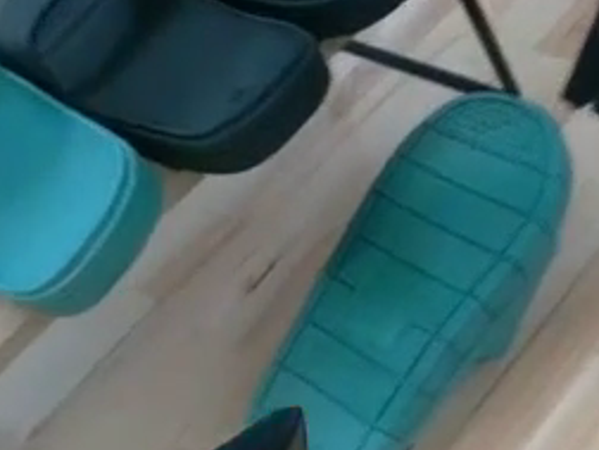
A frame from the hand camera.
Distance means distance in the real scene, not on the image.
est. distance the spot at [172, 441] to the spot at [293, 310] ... 4.2 inches
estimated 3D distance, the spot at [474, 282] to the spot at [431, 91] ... 9.2 inches
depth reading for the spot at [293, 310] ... 19.1 inches
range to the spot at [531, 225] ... 14.6 inches
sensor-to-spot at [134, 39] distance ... 16.0 inches
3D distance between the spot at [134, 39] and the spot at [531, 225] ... 8.5 inches
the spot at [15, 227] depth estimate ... 13.4 inches
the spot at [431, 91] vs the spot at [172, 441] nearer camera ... the spot at [172, 441]
